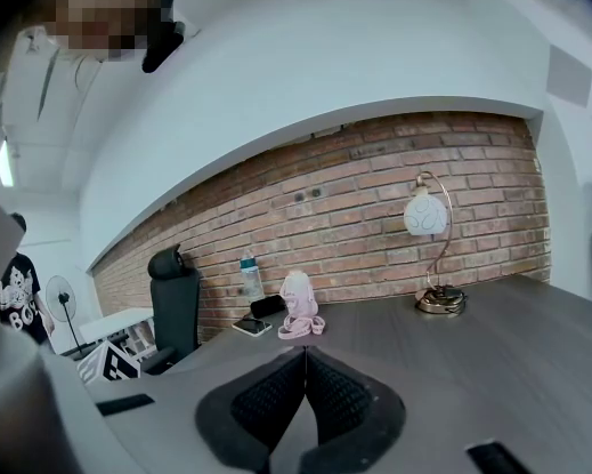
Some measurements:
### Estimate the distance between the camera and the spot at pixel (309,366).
Approx. 8.9 cm.

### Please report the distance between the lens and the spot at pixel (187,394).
Approx. 24.2 cm.

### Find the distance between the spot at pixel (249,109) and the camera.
Approx. 60.1 cm.

